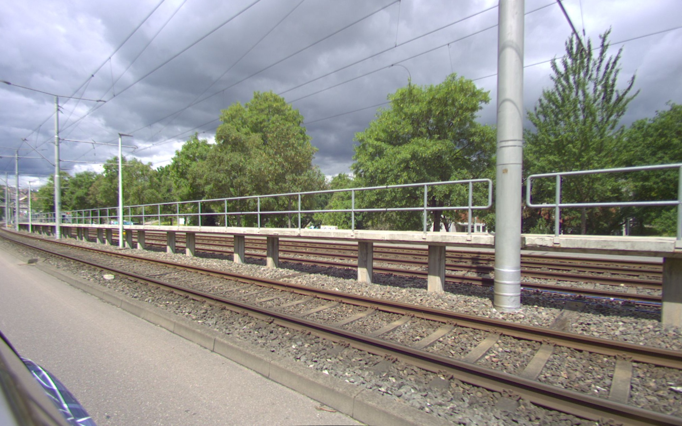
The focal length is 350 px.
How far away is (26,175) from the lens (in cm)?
4834

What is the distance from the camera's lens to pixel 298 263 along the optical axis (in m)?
10.7

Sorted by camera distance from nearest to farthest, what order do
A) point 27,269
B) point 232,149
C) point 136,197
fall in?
point 27,269 → point 232,149 → point 136,197

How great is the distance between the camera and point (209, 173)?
29.8 m

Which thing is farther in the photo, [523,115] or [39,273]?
[39,273]

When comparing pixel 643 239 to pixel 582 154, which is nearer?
pixel 643 239

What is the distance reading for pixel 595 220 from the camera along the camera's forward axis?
43.3 m

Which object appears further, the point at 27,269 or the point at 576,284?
the point at 27,269

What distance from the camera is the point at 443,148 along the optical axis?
2452 cm

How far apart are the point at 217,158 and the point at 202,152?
12.1 ft

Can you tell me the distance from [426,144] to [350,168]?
806 cm

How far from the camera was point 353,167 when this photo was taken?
29616mm

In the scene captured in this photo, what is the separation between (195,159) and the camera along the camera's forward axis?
118 feet

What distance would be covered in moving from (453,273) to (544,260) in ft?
11.8

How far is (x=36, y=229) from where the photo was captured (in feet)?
126

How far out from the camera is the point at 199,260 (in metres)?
11.6

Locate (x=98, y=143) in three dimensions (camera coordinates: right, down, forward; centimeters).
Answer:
(-1936, -538, 2896)

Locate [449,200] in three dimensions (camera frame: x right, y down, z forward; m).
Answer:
(9.20, -0.93, 28.52)

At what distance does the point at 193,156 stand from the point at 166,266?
2830cm

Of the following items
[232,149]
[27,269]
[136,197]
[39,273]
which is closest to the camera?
[39,273]

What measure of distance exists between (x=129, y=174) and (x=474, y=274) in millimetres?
52513

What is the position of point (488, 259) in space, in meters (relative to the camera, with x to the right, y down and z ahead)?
(4.38, 1.33, 10.18)

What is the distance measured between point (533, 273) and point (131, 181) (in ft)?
182
